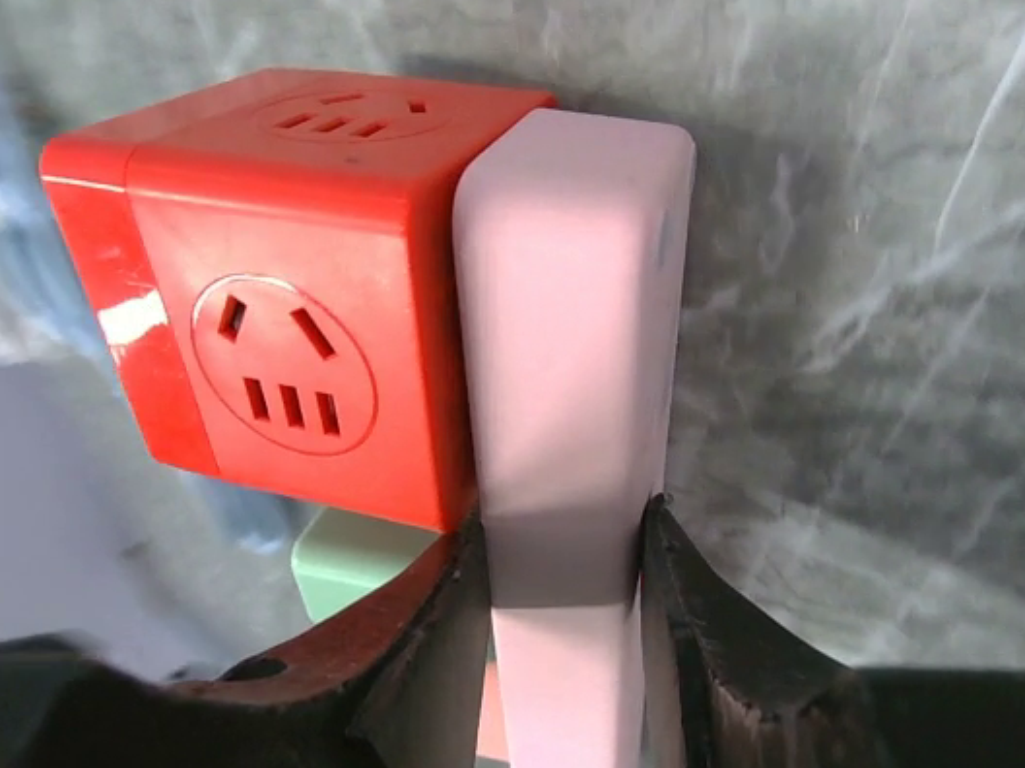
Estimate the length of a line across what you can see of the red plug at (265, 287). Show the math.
True size ≈ 7.4 cm
Opposite edges: (228, 480), (308, 73)
Size in the image = sqrt((308 - 228)^2 + (480 - 73)^2) = 415 px
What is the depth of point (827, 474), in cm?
14.3
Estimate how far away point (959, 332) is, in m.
0.114
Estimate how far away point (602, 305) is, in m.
0.101
